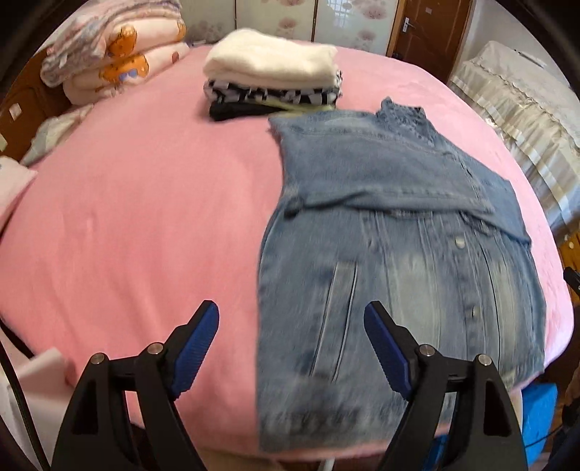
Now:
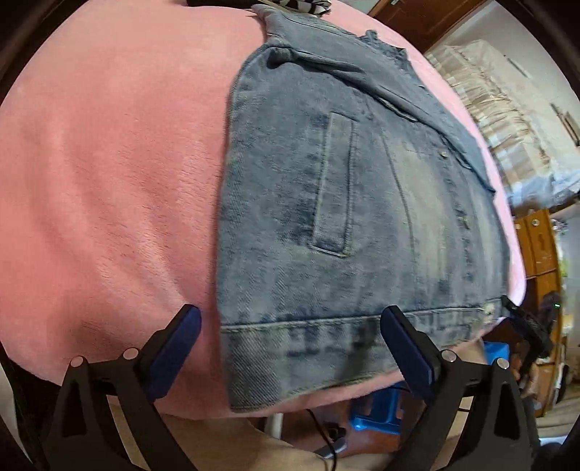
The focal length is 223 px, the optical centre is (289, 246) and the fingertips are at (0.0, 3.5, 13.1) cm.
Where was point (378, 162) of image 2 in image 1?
[377, 296]
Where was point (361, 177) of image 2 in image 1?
[356, 319]
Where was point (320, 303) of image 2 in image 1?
[313, 407]
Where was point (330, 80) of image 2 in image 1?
[340, 217]
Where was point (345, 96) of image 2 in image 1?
[353, 231]
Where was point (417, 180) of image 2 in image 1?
[416, 299]
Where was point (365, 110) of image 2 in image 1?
[372, 239]
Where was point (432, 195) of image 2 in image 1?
[431, 308]
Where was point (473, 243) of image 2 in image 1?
[481, 332]
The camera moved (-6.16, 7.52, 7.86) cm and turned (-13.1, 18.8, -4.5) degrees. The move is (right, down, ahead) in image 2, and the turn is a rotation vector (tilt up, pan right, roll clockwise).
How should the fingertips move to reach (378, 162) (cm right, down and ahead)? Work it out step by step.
In image 1: (377, 296)
Lens distortion: too large to triangulate
Depth by eye ≈ 16.1 cm
Right of the camera ≈ 7.3 cm
Down from the camera ≈ -6.8 cm
Offset = (right, down, depth) - fingertips = (7.3, -6.8, 16.1) - (0.0, 3.5, 13.1) = (7.3, -10.3, 3.0) cm
If I closed now, would that point be between the fingertips? no
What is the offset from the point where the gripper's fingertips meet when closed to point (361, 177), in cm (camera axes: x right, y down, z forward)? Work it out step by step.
In image 1: (356, 319)
Lens distortion: too large to triangulate
Depth by eye ≈ 14.6 cm
Right of the camera ≈ 5.1 cm
Down from the camera ≈ -4.8 cm
Offset = (right, down, depth) - fingertips = (5.1, -4.8, 14.6) - (0.0, 3.5, 13.1) = (5.1, -8.3, 1.5) cm
If I closed now, would that point be between the fingertips? no
